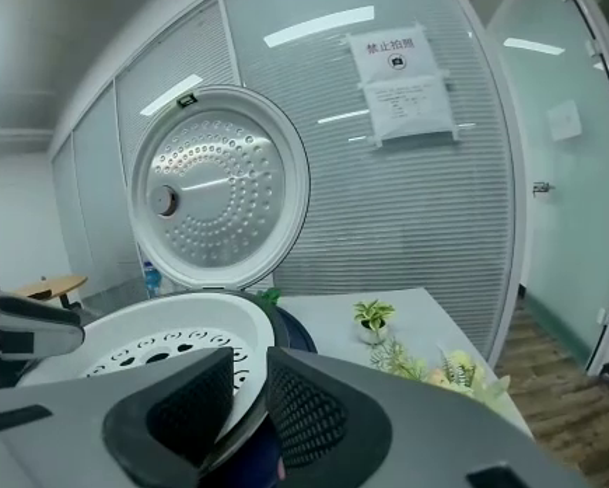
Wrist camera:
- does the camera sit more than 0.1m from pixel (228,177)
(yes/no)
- Yes.
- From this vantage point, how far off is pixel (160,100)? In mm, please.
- Approximately 958mm.
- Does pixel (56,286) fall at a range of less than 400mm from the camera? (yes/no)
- No.
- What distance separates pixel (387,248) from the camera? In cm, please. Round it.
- Approximately 89cm.
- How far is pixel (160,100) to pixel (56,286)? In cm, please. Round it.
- Approximately 169cm.
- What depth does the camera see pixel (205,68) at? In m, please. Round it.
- Approximately 0.85m.
